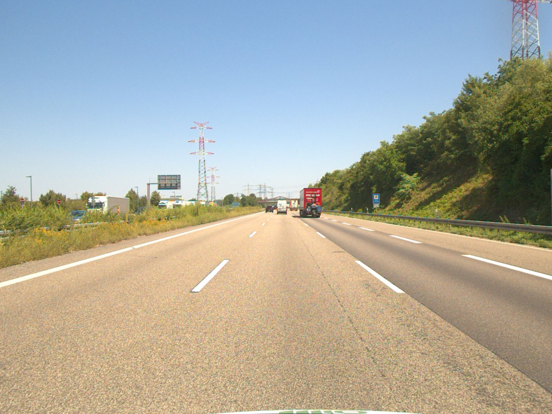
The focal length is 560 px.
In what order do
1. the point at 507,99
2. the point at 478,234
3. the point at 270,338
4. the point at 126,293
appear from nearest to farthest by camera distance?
the point at 270,338 → the point at 126,293 → the point at 478,234 → the point at 507,99

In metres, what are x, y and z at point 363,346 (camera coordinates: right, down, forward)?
(0.96, 1.46, 6.10)

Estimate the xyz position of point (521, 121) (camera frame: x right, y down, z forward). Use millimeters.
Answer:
(15139, -5049, 33891)

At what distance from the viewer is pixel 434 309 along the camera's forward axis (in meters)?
8.27

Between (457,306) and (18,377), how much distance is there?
6185mm

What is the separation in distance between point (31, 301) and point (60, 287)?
1.37 metres

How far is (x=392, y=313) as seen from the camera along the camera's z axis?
8028mm

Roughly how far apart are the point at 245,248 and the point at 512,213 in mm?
22257

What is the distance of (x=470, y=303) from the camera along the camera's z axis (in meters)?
8.74

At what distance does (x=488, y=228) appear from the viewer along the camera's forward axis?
98.4ft

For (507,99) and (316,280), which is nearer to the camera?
(316,280)

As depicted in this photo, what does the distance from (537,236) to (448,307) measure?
670 inches

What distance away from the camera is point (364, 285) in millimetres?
10831

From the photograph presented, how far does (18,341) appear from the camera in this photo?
6.34 meters

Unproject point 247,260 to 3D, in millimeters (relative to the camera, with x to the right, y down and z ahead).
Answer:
(-801, 1422, 15593)

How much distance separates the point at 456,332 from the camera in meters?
6.83

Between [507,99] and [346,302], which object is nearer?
[346,302]

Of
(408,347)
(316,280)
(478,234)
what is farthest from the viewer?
(478,234)

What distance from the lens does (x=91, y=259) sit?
15.9m

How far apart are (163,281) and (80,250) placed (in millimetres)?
8541

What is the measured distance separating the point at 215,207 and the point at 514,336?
60.8 metres

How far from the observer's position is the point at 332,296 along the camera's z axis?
9.67 m

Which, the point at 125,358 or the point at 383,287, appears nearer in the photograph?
the point at 125,358
